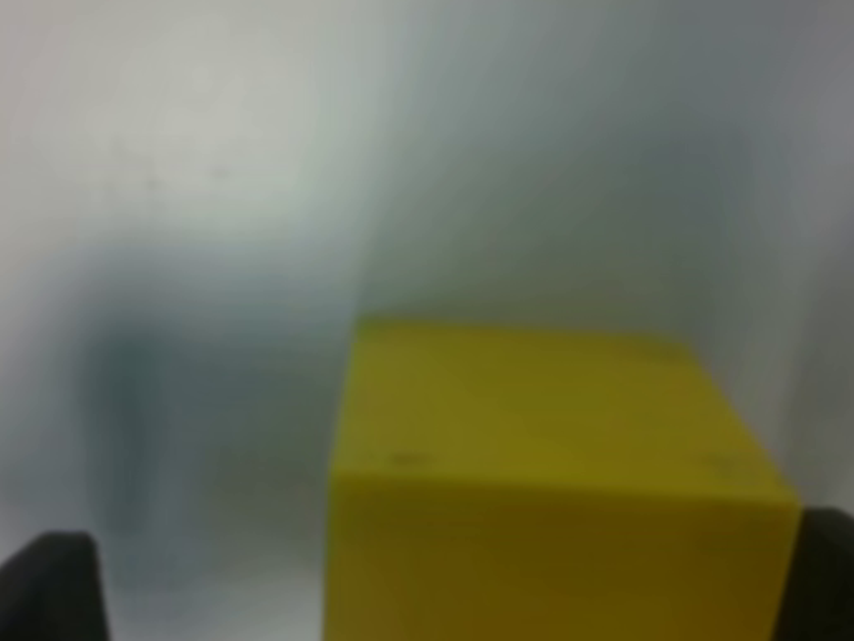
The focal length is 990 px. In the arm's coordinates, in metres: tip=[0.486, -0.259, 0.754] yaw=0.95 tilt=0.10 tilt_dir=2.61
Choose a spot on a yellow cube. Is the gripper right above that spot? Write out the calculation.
Yellow cube: at (551, 515)
Spot straight below the gripper: (429, 578)
Gap right in the image ≈ 0.011 m
Gap up in the image ≈ 0.018 m
Image right, in the arm's axes = (cos(yaw), sin(yaw)) = (cos(0.95), sin(0.95)) = (0.582, 0.813)
Image up, in the arm's axes = (-sin(yaw), cos(yaw)) = (-0.813, 0.582)
Move = gap right × image right + gap up × image up = 0.011 × (0.582, 0.813) + 0.018 × (-0.813, 0.582) = (-0.008, 0.019) m
Goal = tip + move = (0.486, -0.259) + (-0.008, 0.019) = (0.478, -0.240) m
Length of the move = √((-0.008)² + 0.019²) = 0.021 m
Lined up (within 0.02 m)? 0.021 ≥ 0.02, so no
